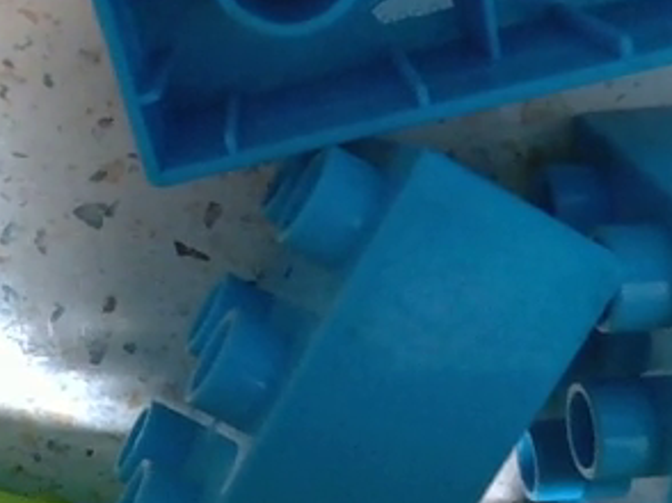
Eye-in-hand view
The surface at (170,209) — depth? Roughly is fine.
Approximately 10 centimetres.
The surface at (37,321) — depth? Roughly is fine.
Approximately 11 centimetres.
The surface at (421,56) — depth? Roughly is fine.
Approximately 9 centimetres.
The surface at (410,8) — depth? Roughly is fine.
Approximately 9 centimetres.
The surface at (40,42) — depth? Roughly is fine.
Approximately 9 centimetres.
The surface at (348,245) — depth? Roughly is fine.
Approximately 7 centimetres.
